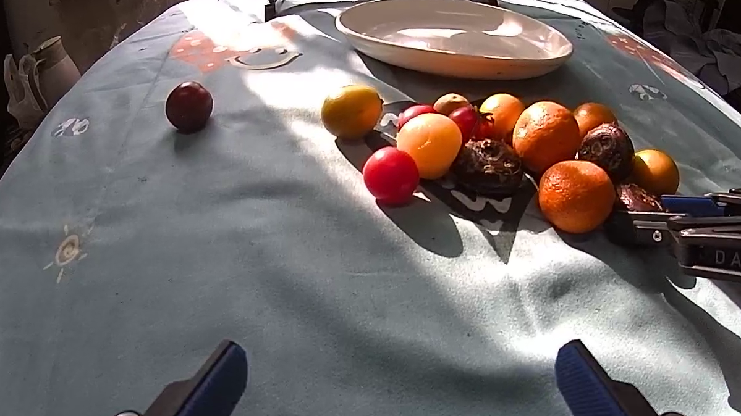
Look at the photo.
**Need to know the nearer one: the plate or the red tomato located at (392, 178).**
the red tomato

**Tell me the width of the red tomato located at (392, 178) in the real world. (in cm) No need to be exact. Don't use digits.**
three centimetres

